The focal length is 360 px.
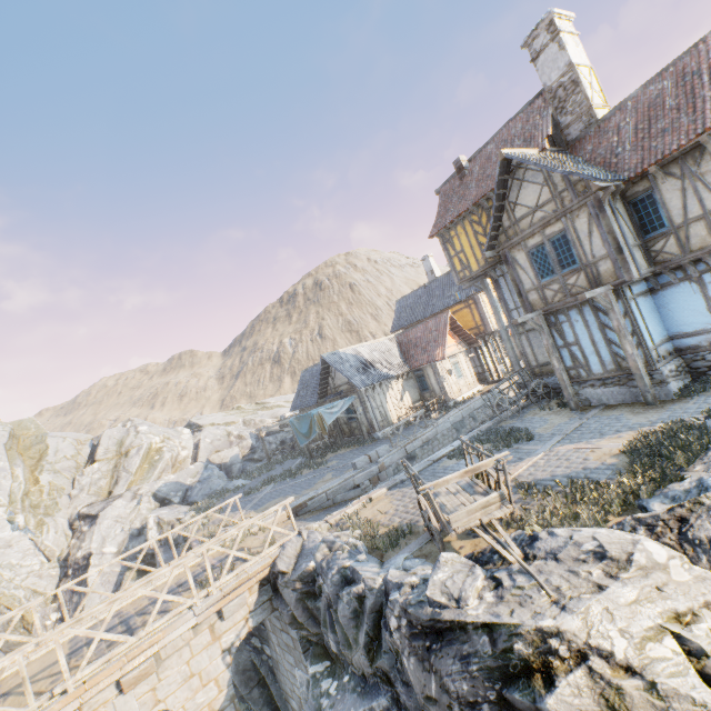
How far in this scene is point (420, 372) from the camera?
2569cm

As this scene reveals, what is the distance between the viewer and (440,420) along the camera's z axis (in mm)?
20375

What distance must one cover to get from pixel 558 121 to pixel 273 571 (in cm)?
1929

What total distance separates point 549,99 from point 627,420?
13004 millimetres

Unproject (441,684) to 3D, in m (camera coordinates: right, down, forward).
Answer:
(1.28, 4.90, 5.29)

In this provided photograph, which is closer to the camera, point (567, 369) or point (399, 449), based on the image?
point (567, 369)

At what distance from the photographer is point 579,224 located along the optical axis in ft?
39.5

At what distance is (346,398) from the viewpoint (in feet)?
75.8

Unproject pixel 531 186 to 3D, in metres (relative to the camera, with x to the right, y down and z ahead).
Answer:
(6.47, -6.22, 13.05)

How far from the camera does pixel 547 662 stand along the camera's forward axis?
14.8ft

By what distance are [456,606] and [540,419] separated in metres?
10.6

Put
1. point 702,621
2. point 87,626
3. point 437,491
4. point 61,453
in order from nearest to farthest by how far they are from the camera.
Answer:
point 702,621
point 437,491
point 87,626
point 61,453

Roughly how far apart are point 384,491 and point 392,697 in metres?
6.08

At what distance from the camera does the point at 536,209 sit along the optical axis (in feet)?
43.1

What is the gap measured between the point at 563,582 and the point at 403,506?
5.99 meters

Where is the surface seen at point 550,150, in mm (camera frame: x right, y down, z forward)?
(7807, -8207, 14234)

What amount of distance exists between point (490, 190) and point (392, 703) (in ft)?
57.6

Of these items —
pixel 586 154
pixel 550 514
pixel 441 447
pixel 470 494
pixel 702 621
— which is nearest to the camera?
pixel 702 621

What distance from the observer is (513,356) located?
60.7 ft

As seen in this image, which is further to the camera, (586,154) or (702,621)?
(586,154)

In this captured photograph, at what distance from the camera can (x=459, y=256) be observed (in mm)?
18703

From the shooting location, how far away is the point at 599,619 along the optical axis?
4.46 m

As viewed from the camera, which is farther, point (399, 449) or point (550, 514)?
point (399, 449)
